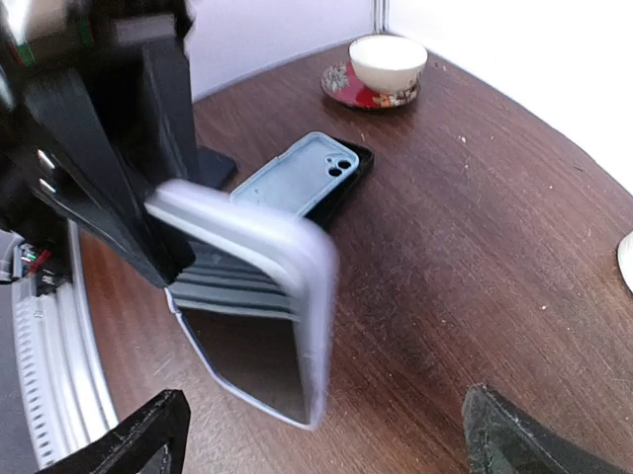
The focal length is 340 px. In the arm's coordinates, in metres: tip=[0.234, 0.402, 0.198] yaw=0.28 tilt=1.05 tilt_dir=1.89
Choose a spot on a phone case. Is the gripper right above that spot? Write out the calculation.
Phone case: at (298, 178)
Where the gripper would land: (345, 436)
Gap right in the image ≈ -0.040 m
Gap up in the image ≈ 0.267 m
Image right, in the arm's axes = (cos(yaw), sin(yaw)) = (cos(0.28), sin(0.28)) = (0.961, 0.276)
Image up, in the arm's axes = (-sin(yaw), cos(yaw)) = (-0.276, 0.961)
Move = gap right × image right + gap up × image up = -0.040 × (0.961, 0.276) + 0.267 × (-0.276, 0.961) = (-0.112, 0.246) m
Target = tip + move = (0.234, 0.402) + (-0.112, 0.246) = (0.122, 0.648) m
Distance to move = √((-0.112)² + 0.246²) = 0.270 m
Lined up (within 0.02 m)? 0.270 ≥ 0.02, so no
